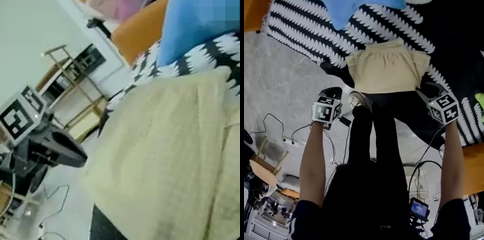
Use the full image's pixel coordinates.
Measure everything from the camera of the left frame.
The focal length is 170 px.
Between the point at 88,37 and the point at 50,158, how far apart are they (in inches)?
56.36

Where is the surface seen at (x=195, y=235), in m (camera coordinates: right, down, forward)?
(0.046, 0.077, 0.090)

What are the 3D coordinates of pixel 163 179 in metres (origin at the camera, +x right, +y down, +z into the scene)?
(0.030, 0.044, 0.120)

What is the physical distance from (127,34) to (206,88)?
0.61 meters

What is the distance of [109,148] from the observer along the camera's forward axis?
0.20 meters

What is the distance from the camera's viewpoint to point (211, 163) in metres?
0.10

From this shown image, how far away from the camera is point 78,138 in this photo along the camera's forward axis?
5.764ft

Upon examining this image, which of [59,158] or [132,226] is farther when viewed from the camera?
[59,158]

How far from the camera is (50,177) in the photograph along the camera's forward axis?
1.76 metres

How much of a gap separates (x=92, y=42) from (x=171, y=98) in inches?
62.23

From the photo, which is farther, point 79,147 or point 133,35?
point 133,35

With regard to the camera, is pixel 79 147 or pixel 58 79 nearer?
pixel 79 147

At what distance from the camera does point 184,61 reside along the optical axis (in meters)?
0.33

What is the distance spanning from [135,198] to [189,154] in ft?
0.20

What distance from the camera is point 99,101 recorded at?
5.423 feet

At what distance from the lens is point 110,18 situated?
94.4 cm

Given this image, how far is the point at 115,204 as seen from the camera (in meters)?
0.15

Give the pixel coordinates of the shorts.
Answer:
(191, 186)
